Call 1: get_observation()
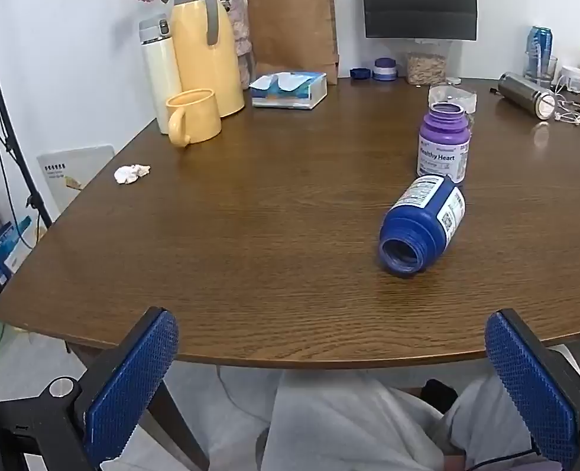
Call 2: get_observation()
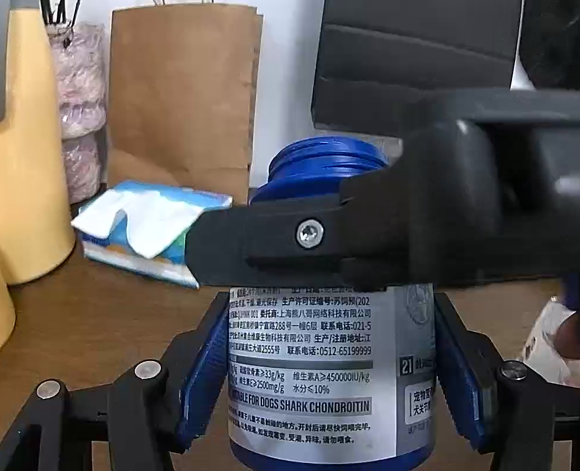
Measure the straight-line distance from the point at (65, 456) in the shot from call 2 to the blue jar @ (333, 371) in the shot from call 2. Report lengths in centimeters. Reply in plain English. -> A straight line from the point at (65, 456) in the shot from call 2 to the blue jar @ (333, 371) in the shot from call 2 would be 6.2 cm long.
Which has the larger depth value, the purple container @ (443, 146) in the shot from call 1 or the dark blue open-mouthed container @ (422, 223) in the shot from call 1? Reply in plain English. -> Of the purple container @ (443, 146) in the shot from call 1 and the dark blue open-mouthed container @ (422, 223) in the shot from call 1, the one farther from the camera is the purple container.
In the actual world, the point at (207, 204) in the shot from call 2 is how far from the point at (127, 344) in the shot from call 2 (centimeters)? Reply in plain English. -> The direct distance between the point at (207, 204) in the shot from call 2 and the point at (127, 344) in the shot from call 2 works out to 15.3 cm.
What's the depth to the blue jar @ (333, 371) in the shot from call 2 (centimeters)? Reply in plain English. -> The depth of the blue jar @ (333, 371) in the shot from call 2 is 7.7 cm.
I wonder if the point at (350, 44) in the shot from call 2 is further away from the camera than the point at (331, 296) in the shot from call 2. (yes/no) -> Yes.
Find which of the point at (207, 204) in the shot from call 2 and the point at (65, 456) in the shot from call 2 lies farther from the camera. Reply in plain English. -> Checking the point at (207, 204) in the shot from call 2 against the point at (65, 456) in the shot from call 2, the farther from the camera turns out to be the point at (207, 204) in the shot from call 2.
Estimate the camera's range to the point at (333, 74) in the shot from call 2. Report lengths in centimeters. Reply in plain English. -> The photo places the point at (333, 74) in the shot from call 2 at a depth of 37.3 cm.
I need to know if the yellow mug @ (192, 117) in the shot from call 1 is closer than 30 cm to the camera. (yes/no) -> No.
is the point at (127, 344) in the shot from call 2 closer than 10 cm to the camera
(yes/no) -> No.
